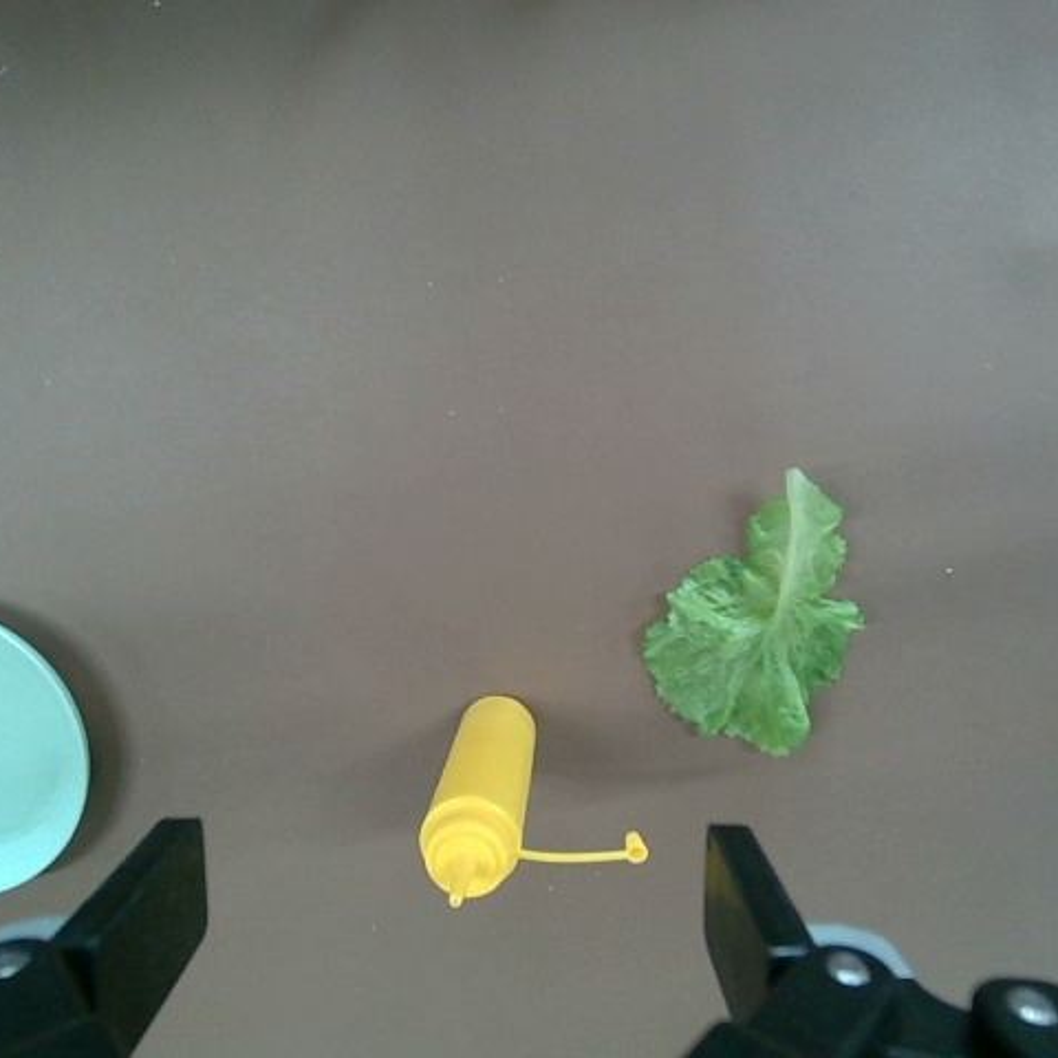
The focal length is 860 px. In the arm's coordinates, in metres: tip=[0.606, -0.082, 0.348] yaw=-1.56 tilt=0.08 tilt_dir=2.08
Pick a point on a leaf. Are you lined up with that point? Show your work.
Leaf: at (750, 638)
Where the gripper would land: (537, 541)
Gap right in the image: about 0.124 m
Gap up in the image: about -0.055 m
Image right, in the arm's axes = (cos(yaw), sin(yaw)) = (cos(-1.56), sin(-1.56)) = (0.011, -1.000)
Image up, in the arm's axes = (-sin(yaw), cos(yaw)) = (1.000, 0.011)
Move = gap right * image right + gap up * image up = 0.124 * (0.011, -1.000) + (-0.055) * (1.000, 0.011) = (-0.054, -0.125) m
New position = tip + move = (0.606, -0.082) + (-0.054, -0.125) = (0.552, -0.207) m
Length of the move = sqrt((-0.054)^2 + (-0.125)^2) = 0.136 m
Lined up (within 0.02 m)? 0.136 >= 0.02, so no
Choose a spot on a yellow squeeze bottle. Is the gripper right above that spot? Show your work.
Yellow squeeze bottle: at (472, 832)
Where the gripper would land: (537, 541)
Gap right in the image: about -0.024 m
Gap up in the image: about -0.109 m
Image right, in the arm's axes = (cos(yaw), sin(yaw)) = (cos(-1.56), sin(-1.56)) = (0.011, -1.000)
Image up, in the arm's axes = (-sin(yaw), cos(yaw)) = (1.000, 0.011)
Move = gap right * image right + gap up * image up = -0.024 * (0.011, -1.000) + (-0.109) * (1.000, 0.011) = (-0.109, 0.023) m
New position = tip + move = (0.606, -0.082) + (-0.109, 0.023) = (0.497, -0.059) m
Length of the move = sqrt((-0.109)^2 + 0.023^2) = 0.111 m
Lined up (within 0.02 m)? 0.111 >= 0.02, so no
